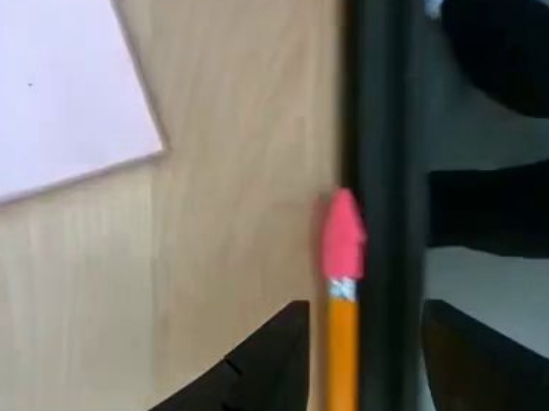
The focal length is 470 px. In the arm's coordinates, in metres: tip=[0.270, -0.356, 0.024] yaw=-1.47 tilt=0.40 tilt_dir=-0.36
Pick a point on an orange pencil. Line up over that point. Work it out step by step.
Orange pencil: at (342, 241)
Spot straight below the gripper: (346, 315)
Error right in the image ≈ -0.001 m
Error up in the image ≈ 0.019 m
Image right, in the arm's axes = (cos(yaw), sin(yaw)) = (cos(-1.47), sin(-1.47)) = (0.101, -0.995)
Image up, in the arm's axes = (-sin(yaw), cos(yaw)) = (0.995, 0.101)
Move = error right × image right + error up × image up = -0.001 × (0.101, -0.995) + 0.019 × (0.995, 0.101) = (0.019, 0.003) m
Goal = tip + move = (0.270, -0.356) + (0.019, 0.003) = (0.289, -0.353) m
Distance to move = √(0.019² + 0.003²) = 0.019 m
Lined up before the move (within 0.02 m)? 0.019 < 0.02, so yes
